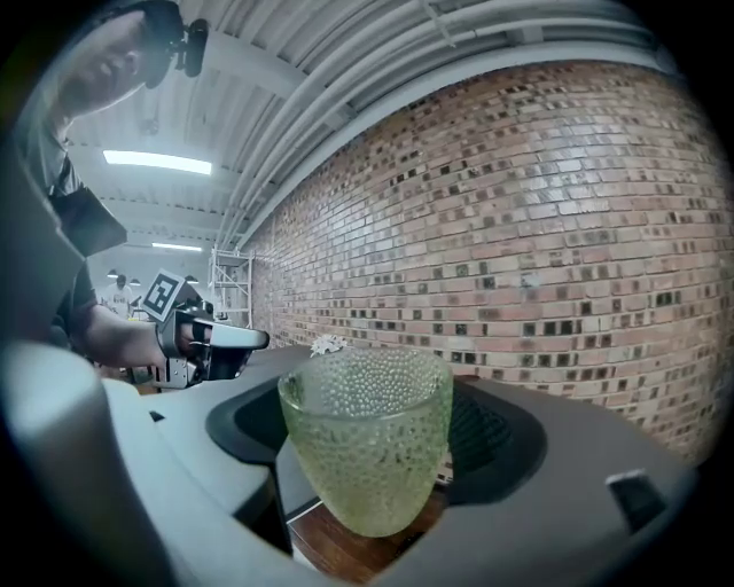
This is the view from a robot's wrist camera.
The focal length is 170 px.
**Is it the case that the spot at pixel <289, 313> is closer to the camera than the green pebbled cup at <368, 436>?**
Nope

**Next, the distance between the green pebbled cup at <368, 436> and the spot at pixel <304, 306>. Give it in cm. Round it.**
146 centimetres

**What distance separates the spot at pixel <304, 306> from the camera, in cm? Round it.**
140 centimetres

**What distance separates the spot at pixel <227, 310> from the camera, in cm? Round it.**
220 centimetres

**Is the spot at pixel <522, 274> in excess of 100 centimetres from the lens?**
Nope

